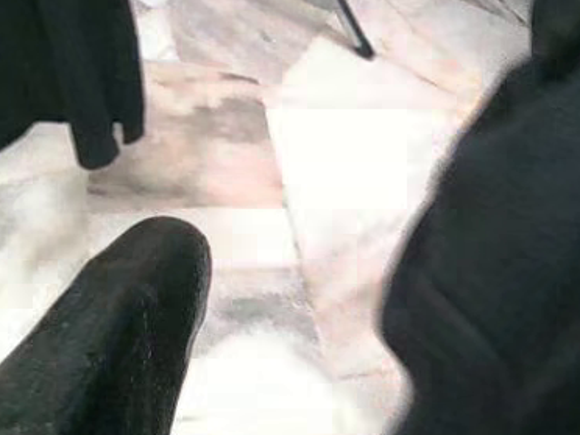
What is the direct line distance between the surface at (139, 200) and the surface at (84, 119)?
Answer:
About 19.7 centimeters apart.
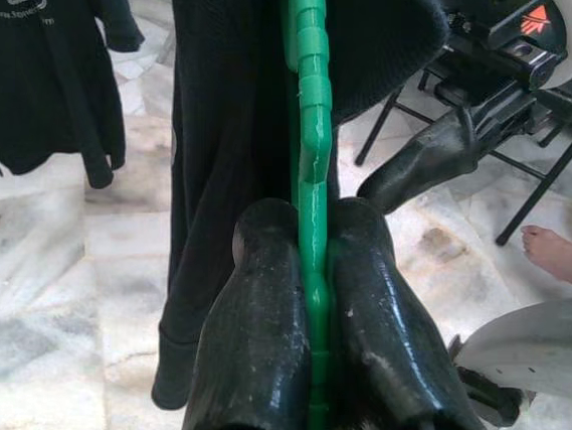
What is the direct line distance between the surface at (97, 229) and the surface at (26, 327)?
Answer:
About 24.4 centimeters apart.
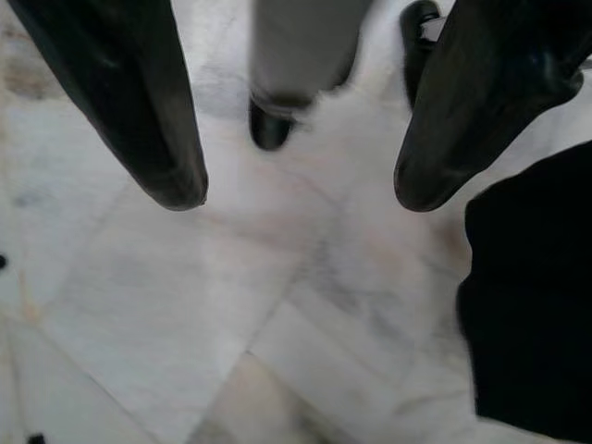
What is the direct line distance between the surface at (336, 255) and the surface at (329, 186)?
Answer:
About 11.8 centimeters apart.
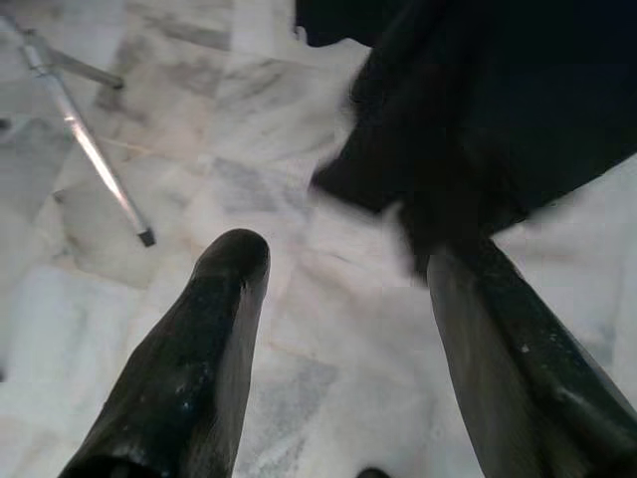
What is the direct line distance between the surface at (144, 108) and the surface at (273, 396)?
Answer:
About 68.2 centimeters apart.
